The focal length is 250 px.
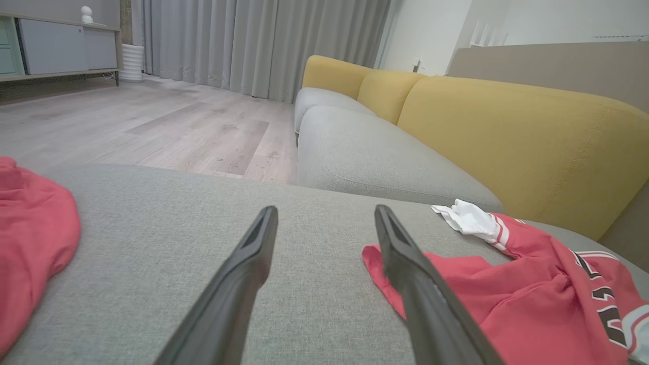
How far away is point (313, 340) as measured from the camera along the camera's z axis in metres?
0.179

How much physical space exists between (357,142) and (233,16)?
3265 millimetres

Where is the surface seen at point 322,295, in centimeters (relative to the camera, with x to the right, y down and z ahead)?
(-0.2, 8.8, 21.5)

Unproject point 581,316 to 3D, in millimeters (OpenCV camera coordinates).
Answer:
(250, 119, 227)

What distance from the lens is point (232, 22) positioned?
10.006 feet

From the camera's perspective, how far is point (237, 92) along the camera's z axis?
134.43 inches

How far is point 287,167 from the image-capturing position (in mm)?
1437

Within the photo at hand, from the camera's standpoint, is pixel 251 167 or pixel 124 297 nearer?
pixel 124 297

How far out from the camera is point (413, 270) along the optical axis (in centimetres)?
7.4

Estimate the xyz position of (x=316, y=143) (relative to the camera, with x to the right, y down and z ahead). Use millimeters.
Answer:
(-28, -171, 845)

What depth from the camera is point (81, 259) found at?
0.645ft

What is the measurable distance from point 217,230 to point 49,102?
2.217 metres

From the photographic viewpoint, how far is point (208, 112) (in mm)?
2113

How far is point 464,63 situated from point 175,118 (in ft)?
6.613

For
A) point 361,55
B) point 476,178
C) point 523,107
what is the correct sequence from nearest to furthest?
point 523,107, point 476,178, point 361,55

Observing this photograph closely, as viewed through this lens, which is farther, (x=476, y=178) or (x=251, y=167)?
(x=251, y=167)

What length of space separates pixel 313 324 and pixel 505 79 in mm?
1534

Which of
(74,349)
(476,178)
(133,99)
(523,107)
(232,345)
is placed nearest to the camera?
(232,345)

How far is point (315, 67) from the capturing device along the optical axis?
8.513 feet

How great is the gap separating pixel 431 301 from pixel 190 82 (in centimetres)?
402.3

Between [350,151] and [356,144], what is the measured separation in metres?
0.078

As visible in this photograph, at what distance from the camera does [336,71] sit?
8.516ft

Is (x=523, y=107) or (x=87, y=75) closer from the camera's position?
(x=523, y=107)
